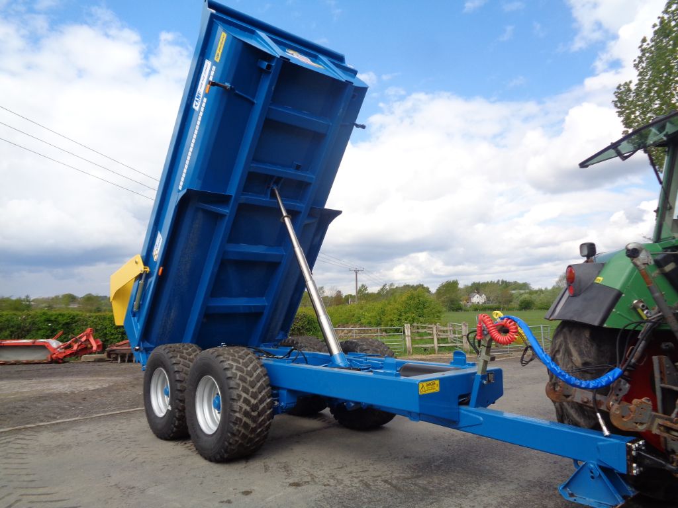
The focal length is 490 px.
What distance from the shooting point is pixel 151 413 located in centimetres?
583

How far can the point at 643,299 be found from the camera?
109 inches

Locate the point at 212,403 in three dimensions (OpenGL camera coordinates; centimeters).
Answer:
(-131, -154, -507)

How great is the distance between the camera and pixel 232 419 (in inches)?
176

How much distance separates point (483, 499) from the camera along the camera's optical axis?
12.3 ft

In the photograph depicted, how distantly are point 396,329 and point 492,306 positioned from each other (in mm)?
4905

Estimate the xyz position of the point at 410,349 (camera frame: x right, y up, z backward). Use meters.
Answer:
(2.68, -3.57, -18.38)

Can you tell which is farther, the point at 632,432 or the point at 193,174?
the point at 193,174

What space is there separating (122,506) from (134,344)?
319cm

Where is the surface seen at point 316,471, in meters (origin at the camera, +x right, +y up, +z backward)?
(-0.20, -1.96, -4.43)

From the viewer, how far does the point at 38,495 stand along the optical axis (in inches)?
154

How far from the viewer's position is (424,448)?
16.7ft

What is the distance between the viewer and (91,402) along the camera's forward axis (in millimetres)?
7852

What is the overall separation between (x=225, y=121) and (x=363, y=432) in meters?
3.85

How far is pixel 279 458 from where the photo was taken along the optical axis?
486 centimetres

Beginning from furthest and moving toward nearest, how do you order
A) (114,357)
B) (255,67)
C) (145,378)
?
(114,357), (145,378), (255,67)

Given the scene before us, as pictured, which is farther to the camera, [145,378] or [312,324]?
[312,324]

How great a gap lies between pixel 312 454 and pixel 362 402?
1370 millimetres

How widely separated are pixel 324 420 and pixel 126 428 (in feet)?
8.26

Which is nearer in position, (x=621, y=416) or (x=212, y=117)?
(x=621, y=416)

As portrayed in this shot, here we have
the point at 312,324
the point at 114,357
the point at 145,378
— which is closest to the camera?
the point at 145,378

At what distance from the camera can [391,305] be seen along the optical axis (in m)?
23.8

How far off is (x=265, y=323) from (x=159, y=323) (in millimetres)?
1334
